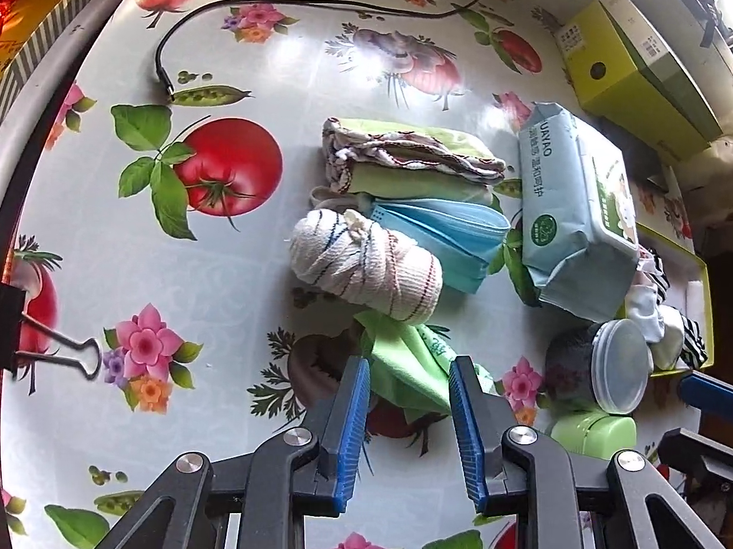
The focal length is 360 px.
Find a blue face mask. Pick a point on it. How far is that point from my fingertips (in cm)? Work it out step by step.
Where the fingertips would meet: pixel (405, 370), depth: about 13.1 cm
Blue face mask: pixel (443, 227), depth: about 21.2 cm
Ahead = object depth - fingertip depth = 21.2 - 13.1 = 8.1 cm
Right of the fingertips: about 2.3 cm
Down from the fingertips: about -6.3 cm
Straight-line distance = sqrt(ahead^2 + right^2 + down^2) = sqrt(8.1^2 + 2.3^2 + (-6.3)^2) = 10.5 cm
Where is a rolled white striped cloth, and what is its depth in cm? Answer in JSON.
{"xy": [367, 264], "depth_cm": 17.2}
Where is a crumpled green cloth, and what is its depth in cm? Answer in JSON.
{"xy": [402, 352], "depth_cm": 19.4}
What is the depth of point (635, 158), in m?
0.40
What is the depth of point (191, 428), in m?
0.15
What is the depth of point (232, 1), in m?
0.21
